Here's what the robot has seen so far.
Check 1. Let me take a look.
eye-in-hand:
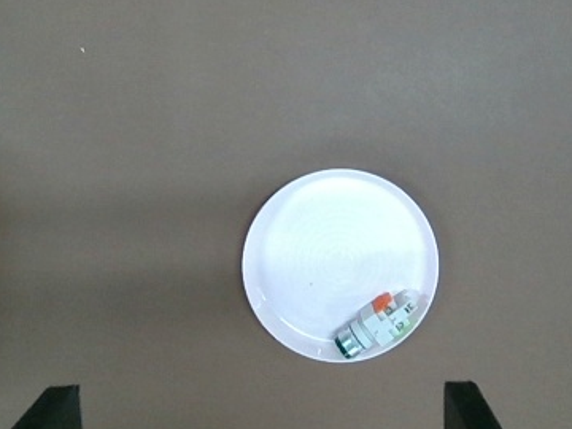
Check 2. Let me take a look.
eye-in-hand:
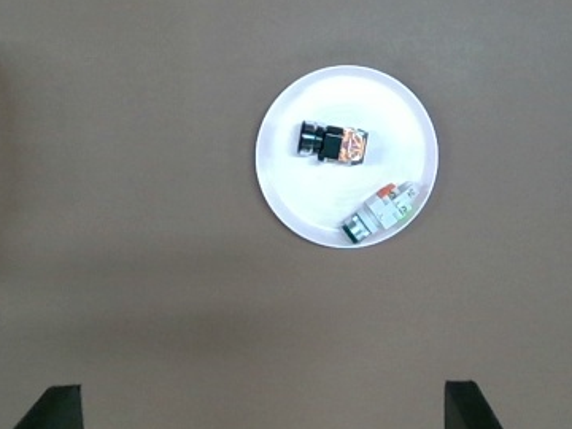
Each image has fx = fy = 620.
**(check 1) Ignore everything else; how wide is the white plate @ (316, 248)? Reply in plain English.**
About 18.5 cm.

